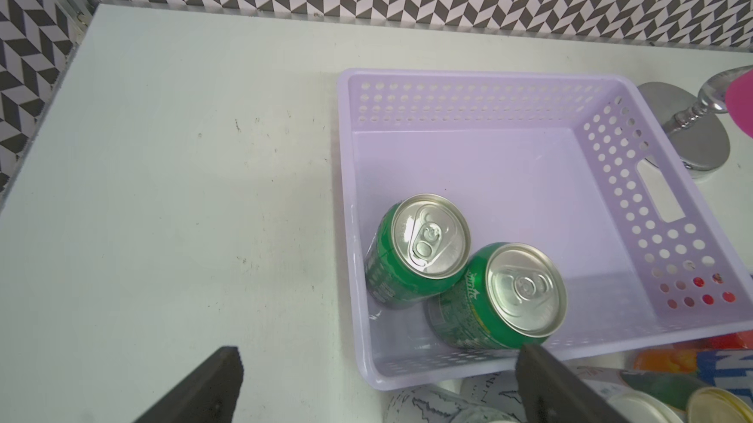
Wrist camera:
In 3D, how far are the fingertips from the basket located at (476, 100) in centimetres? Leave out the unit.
31.0

